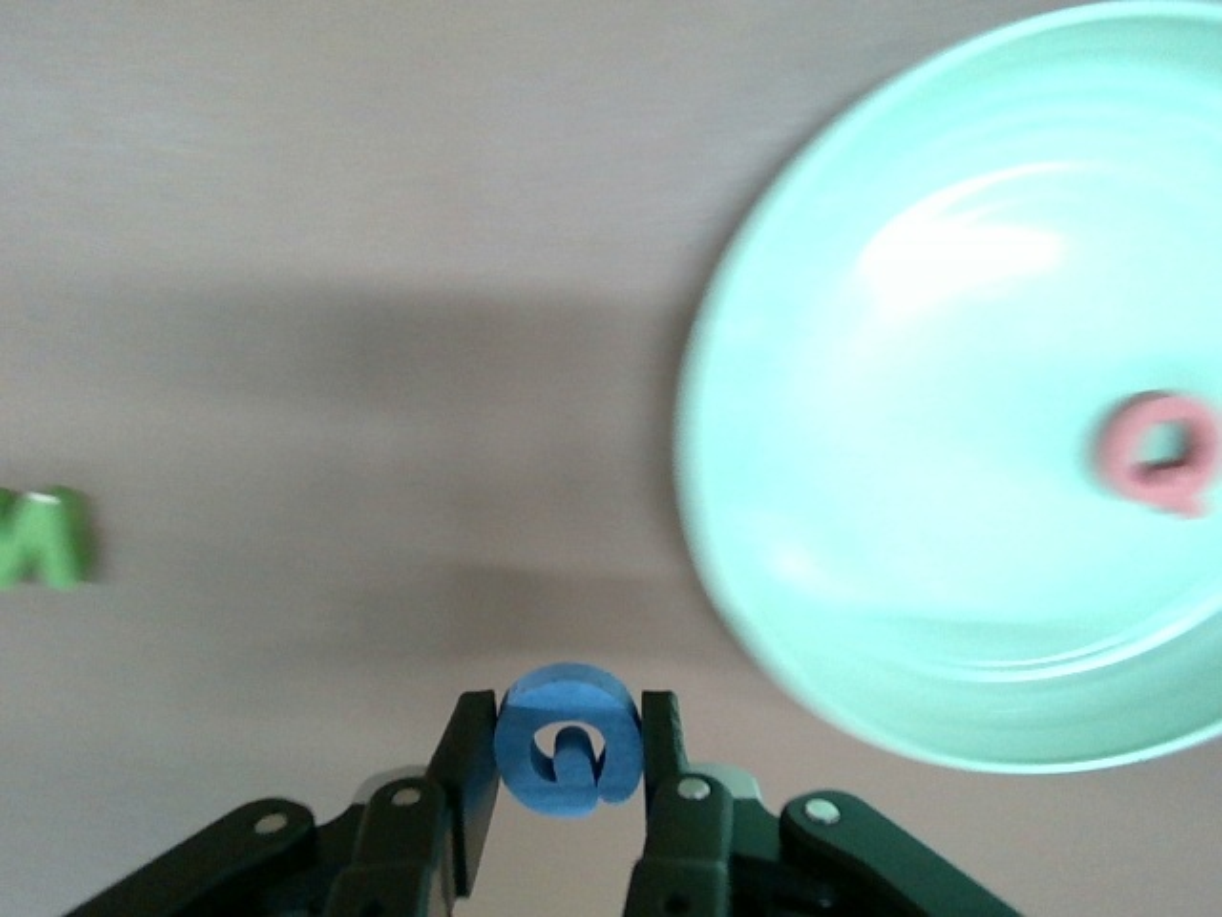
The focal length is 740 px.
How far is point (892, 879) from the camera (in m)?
0.093
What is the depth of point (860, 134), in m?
0.177
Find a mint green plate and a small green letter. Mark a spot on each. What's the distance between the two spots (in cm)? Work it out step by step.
Mint green plate: pixel (982, 266), depth ≈ 19.7 cm
Small green letter: pixel (44, 526), depth ≈ 22.2 cm
Difference in the image plane ≈ 28.1 cm
Depth difference = 22.2 - 19.7 = 2.5 cm
Straight-line distance = √(difference in the image plane² + depth difference²) = √(28.1² + 2.5²) = 28.2 cm
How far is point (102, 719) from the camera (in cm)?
24.9
